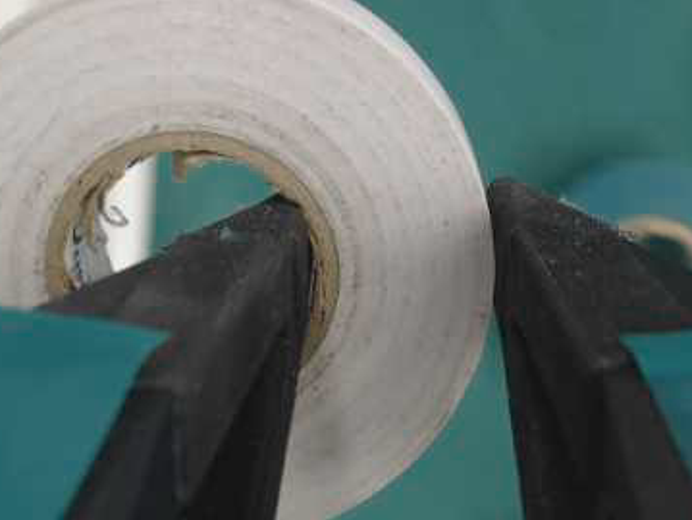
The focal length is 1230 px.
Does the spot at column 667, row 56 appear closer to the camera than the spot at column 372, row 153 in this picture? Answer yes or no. no
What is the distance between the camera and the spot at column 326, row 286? 135 mm
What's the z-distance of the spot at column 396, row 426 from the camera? 141 mm
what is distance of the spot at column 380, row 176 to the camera 129 mm
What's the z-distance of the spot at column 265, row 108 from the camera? 127 mm
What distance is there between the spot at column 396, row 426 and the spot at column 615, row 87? 243 mm
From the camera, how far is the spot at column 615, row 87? 362 mm
